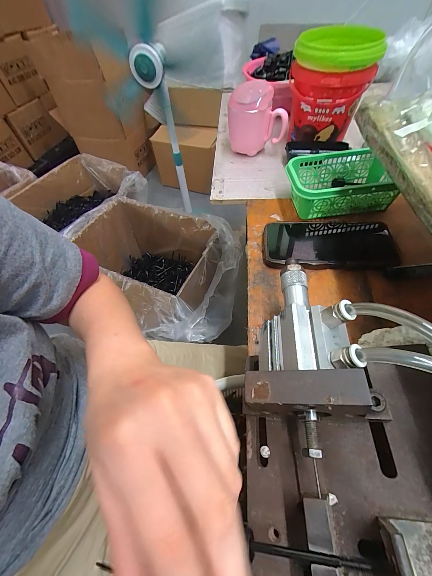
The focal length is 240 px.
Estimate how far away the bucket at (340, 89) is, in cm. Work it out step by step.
Edges: (337, 24), (337, 141)
Real size ≈ 20.3 cm
Size in the image = 141 - 24 = 117 px
Depth = focal length · real size / size in the image = 240 · 20.3 / 117 = 41.6 cm
